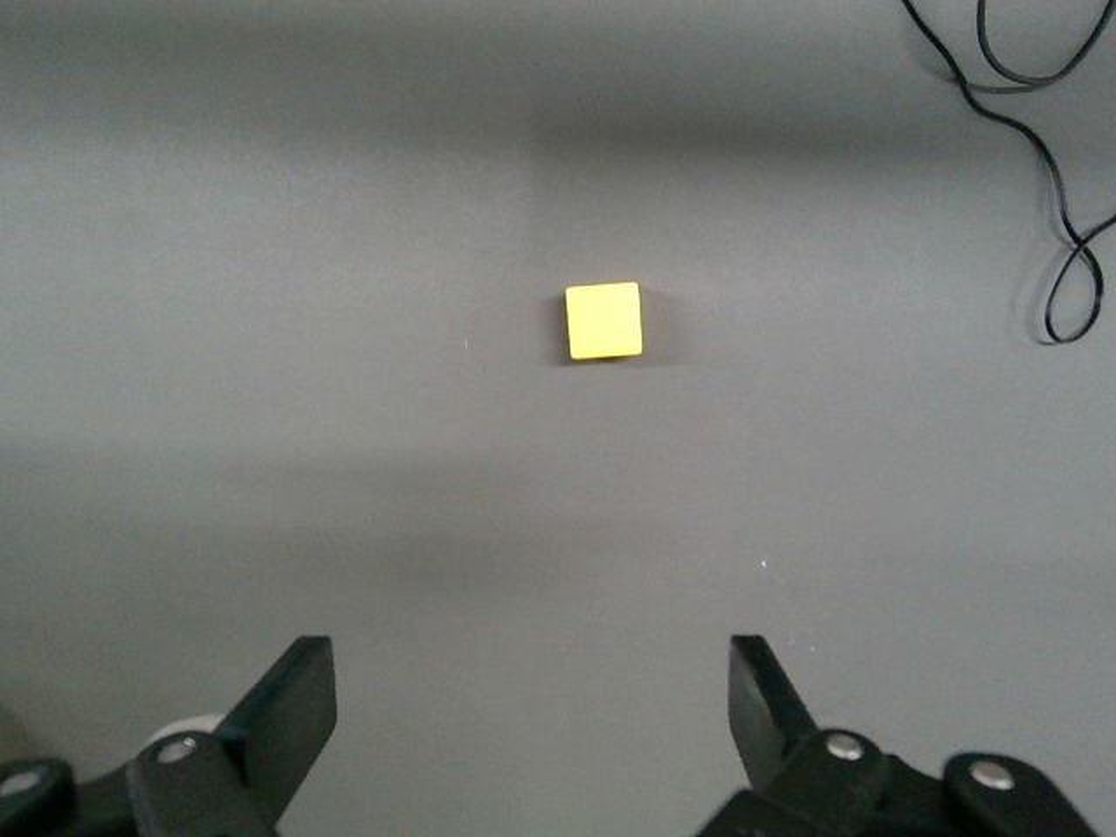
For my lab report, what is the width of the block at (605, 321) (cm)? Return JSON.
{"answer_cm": 5.1}

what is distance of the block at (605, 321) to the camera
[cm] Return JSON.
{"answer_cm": 47.1}

